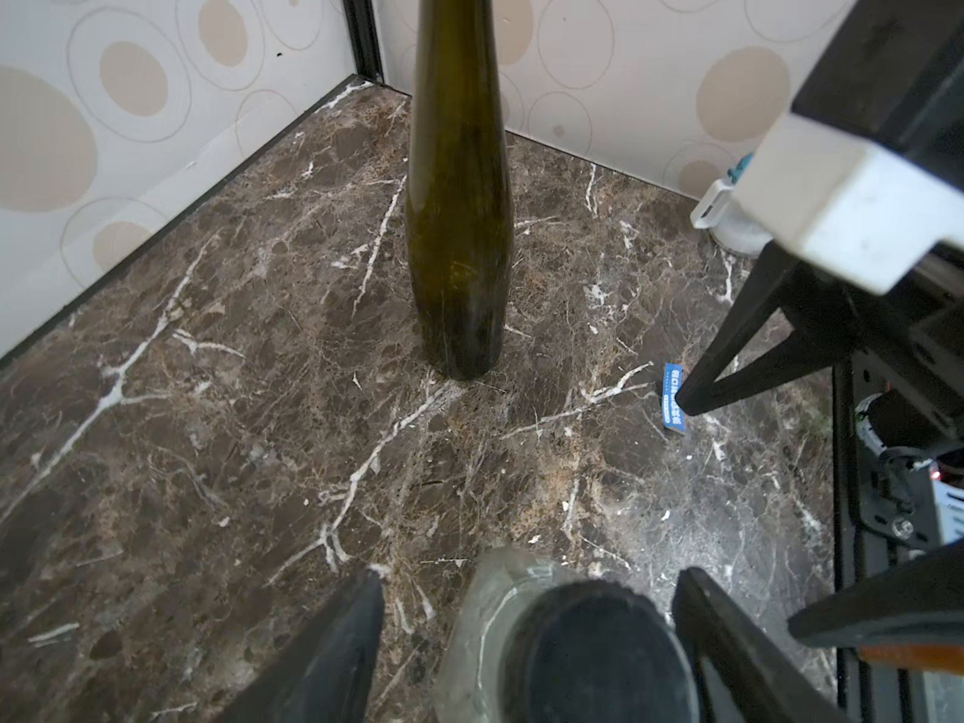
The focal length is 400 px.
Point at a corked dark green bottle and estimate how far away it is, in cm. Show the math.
Location: (457, 161)
Edge pixels: (408, 192), (508, 185)
Apparent size = √((508 − 408)² + (192 − 185)²) = 100 px
Actual size ≈ 5.8 cm
Depth = focal length × actual size ÷ apparent size = 400 × 5.8 ÷ 100 = 23.2 cm
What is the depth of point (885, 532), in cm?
34.7
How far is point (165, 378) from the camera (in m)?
0.350
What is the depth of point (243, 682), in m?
0.260
